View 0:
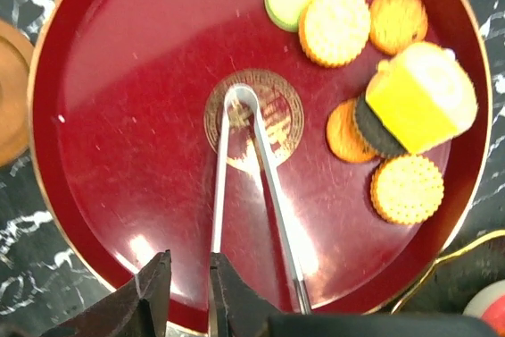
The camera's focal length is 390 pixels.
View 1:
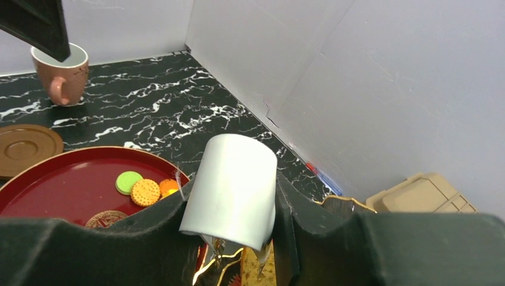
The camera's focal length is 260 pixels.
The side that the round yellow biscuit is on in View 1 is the left.
